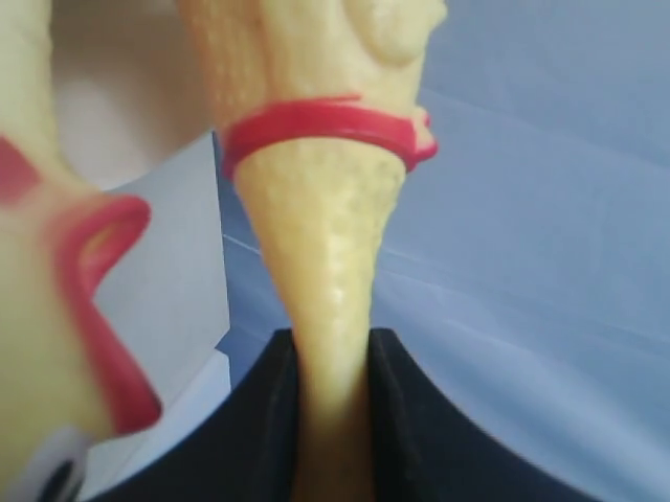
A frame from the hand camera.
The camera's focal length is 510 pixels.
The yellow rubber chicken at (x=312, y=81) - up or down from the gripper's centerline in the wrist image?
Up in the wrist-cam view.
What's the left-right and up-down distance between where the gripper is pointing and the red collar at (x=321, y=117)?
Just 0.002 m left and 0.057 m up.
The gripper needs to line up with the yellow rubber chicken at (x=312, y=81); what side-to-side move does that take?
0.003 m left, approximately.
